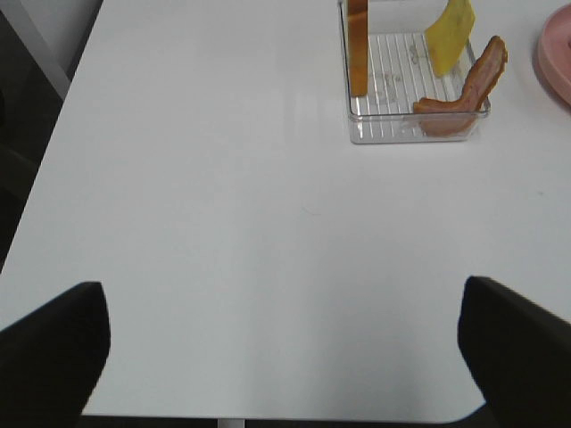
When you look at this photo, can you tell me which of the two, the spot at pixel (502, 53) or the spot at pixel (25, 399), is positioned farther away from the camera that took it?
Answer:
That would be the spot at pixel (502, 53).
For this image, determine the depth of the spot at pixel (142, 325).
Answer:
It's roughly 371 millimetres from the lens.
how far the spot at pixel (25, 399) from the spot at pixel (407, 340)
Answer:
Straight line: 319 millimetres.
